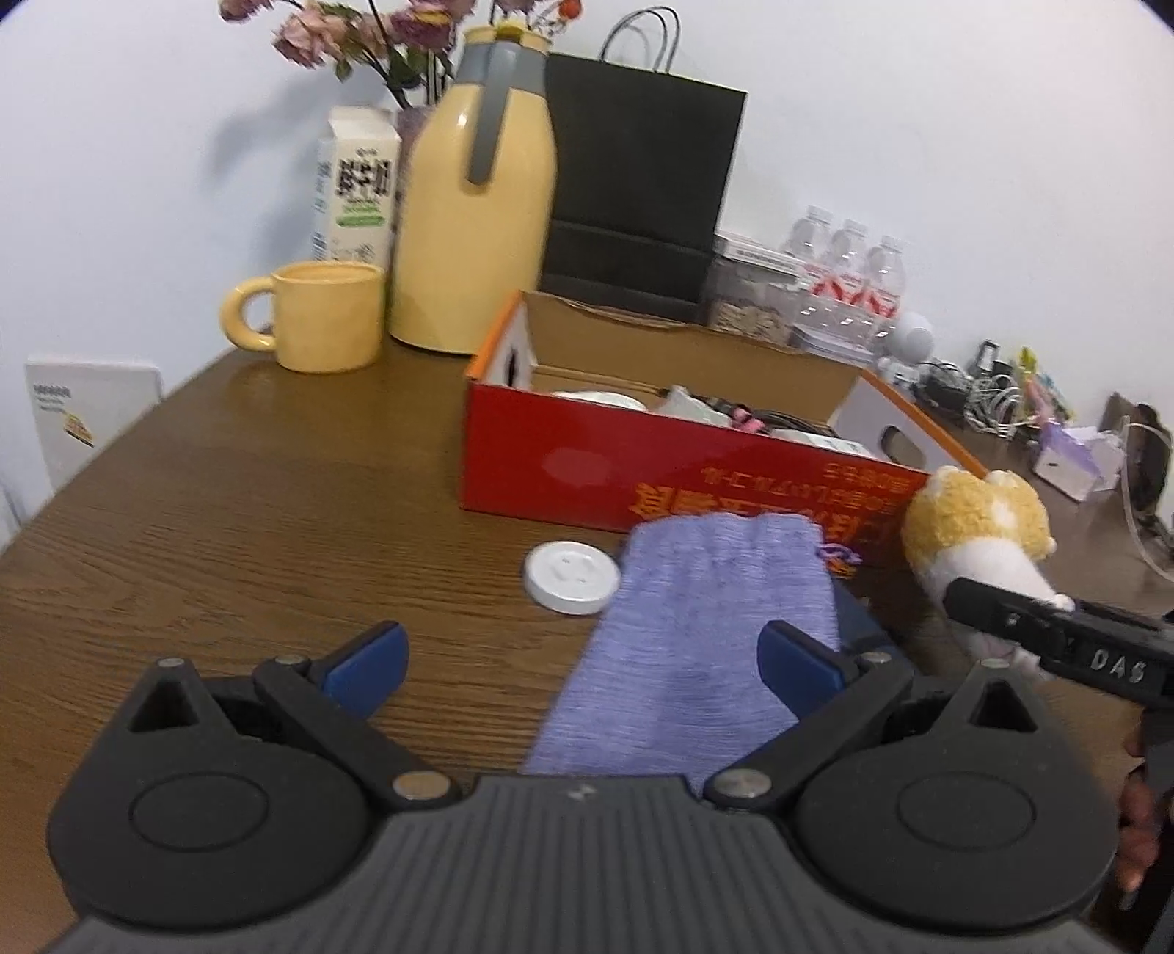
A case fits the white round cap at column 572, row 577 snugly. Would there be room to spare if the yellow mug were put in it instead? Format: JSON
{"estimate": "no"}

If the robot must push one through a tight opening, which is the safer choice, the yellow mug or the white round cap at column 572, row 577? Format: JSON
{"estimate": "the white round cap"}

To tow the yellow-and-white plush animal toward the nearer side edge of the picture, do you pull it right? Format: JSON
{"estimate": "yes"}

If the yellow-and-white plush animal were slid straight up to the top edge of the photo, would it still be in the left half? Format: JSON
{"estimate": "no"}

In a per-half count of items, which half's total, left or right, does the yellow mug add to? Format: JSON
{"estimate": "left"}

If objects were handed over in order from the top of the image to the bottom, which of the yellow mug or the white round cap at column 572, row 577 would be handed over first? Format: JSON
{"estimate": "the yellow mug"}

